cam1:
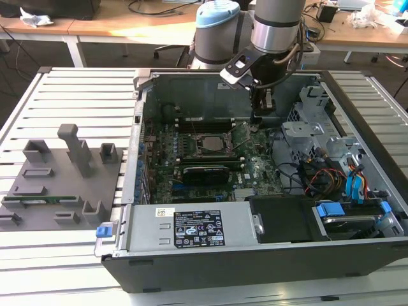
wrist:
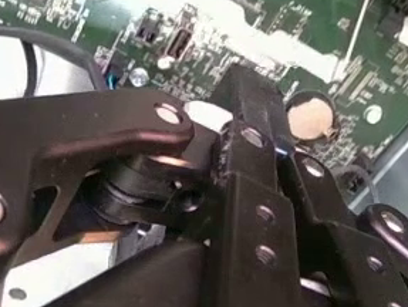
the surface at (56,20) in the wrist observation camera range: 9in.
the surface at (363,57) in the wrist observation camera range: 9in.
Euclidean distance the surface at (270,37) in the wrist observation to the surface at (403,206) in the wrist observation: 3in.
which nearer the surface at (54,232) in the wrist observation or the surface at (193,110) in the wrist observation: The surface at (54,232) in the wrist observation.
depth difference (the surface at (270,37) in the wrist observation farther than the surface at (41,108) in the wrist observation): 5in.
